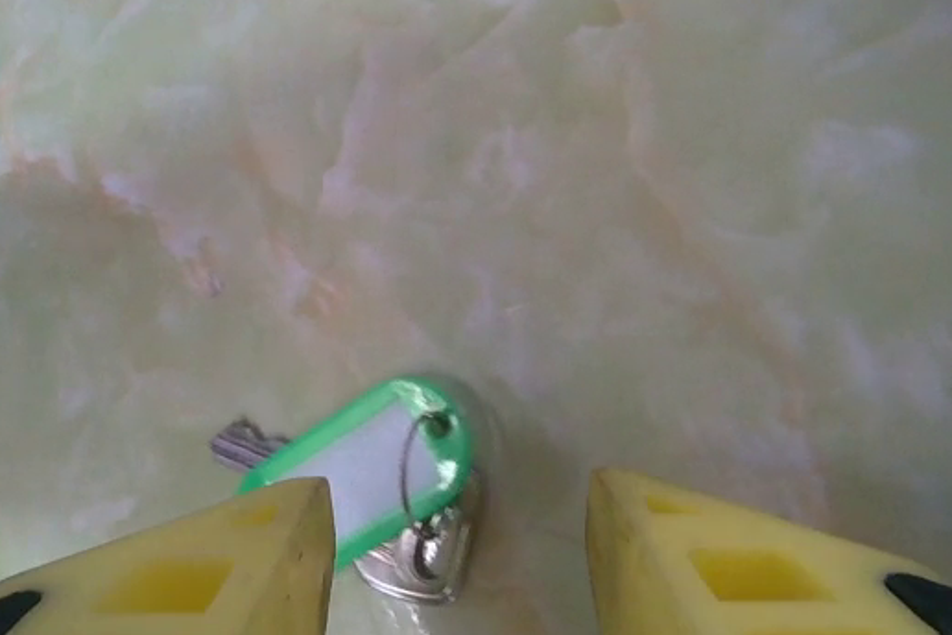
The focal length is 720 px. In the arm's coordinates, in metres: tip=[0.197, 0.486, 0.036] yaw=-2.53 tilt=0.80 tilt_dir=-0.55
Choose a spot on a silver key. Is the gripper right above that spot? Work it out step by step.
Silver key: at (417, 567)
Where the gripper would land: (510, 495)
Offset right in the picture ≈ -0.017 m
Offset up in the picture ≈ -0.012 m
Picture right, in the arm's axes = (cos(yaw), sin(yaw)) = (cos(-2.53), sin(-2.53)) = (-0.819, -0.574)
Picture up, in the arm's axes = (-sin(yaw), cos(yaw)) = (0.574, -0.819)
Move = offset right * picture right + offset up * picture up = -0.017 * (-0.819, -0.574) + (-0.012) * (0.574, -0.819) = (0.007, 0.020) m
Goal = tip + move = (0.197, 0.486) + (0.007, 0.020) = (0.204, 0.506) m
Distance to move = sqrt(0.007^2 + 0.020^2) = 0.021 m
Lined up (within 0.02 m)? 0.021 >= 0.02, so no
